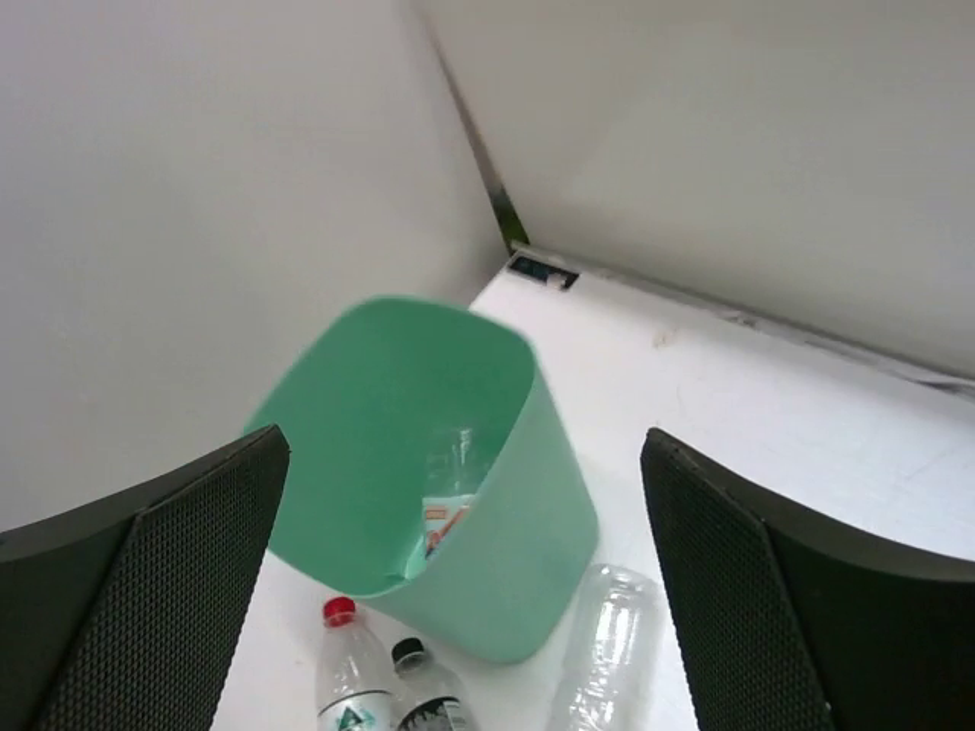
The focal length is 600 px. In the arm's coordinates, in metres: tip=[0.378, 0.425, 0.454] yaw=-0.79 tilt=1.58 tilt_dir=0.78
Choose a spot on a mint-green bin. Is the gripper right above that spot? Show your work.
Mint-green bin: at (404, 369)
Spot straight below the gripper: (685, 726)
Offset right in the picture: about -0.169 m
Offset up in the picture: about 0.259 m
Picture right, in the arm's axes = (cos(yaw), sin(yaw)) = (cos(-0.79), sin(-0.79)) = (0.704, -0.710)
Picture up, in the arm's axes = (-sin(yaw), cos(yaw)) = (0.710, 0.704)
Move = offset right * picture right + offset up * picture up = -0.169 * (0.704, -0.710) + 0.259 * (0.710, 0.704) = (0.065, 0.302) m
New position = tip + move = (0.378, 0.425) + (0.065, 0.302) = (0.443, 0.727) m
Length of the move = sqrt(0.065^2 + 0.302^2) = 0.309 m
Lined up (within 0.02 m)? 0.309 >= 0.02, so no
